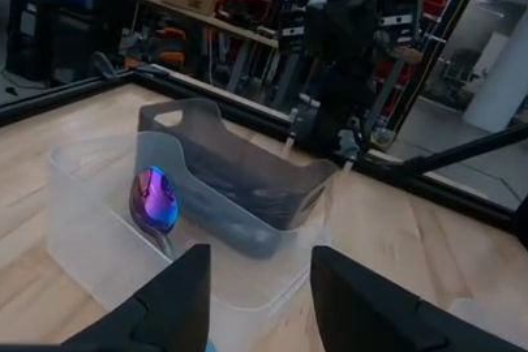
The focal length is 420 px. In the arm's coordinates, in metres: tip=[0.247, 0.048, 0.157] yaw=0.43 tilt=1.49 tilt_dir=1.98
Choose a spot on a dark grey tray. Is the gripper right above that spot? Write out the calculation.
Dark grey tray: pixel (240, 180)
Spot straight below the gripper: below the picture
Gap right in the picture ≈ 0.023 m
Gap up in the picture ≈ 0.260 m
Picture right, in the arm's axes = (cos(yaw), sin(yaw)) = (cos(0.43), sin(0.43)) = (0.909, 0.417)
Picture up, in the arm's axes = (-sin(yaw), cos(yaw)) = (-0.417, 0.909)
Move = gap right × picture right + gap up × picture up = 0.023 × (0.909, 0.417) + 0.260 × (-0.417, 0.909) = (-0.088, 0.246) m
New position = tip + move = (0.247, 0.048) + (-0.088, 0.246) = (0.159, 0.294) m
Distance to move = √((-0.088)² + 0.246²) = 0.261 m
Lined up (within 0.02 m)? 0.261 ≥ 0.02, so no
